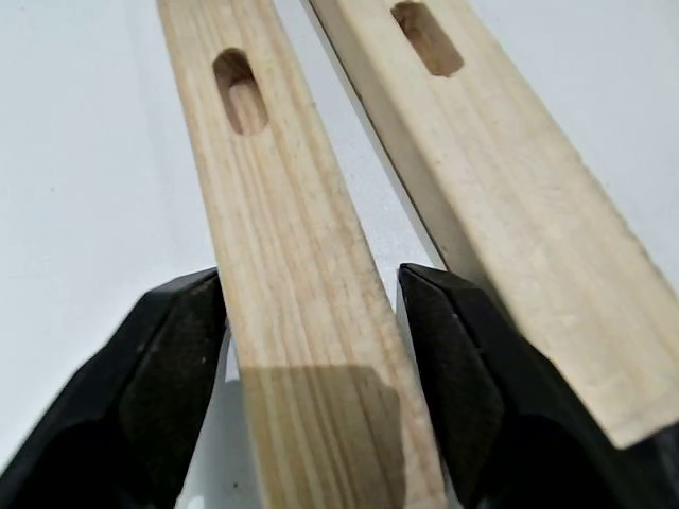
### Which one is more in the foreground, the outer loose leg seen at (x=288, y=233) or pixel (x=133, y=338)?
pixel (x=133, y=338)

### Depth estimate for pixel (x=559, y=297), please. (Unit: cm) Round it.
about 8 centimetres

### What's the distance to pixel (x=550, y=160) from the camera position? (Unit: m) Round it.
about 0.09 metres

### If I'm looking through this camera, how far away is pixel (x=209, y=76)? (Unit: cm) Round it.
about 10 centimetres

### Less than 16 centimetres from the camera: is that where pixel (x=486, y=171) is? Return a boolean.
true

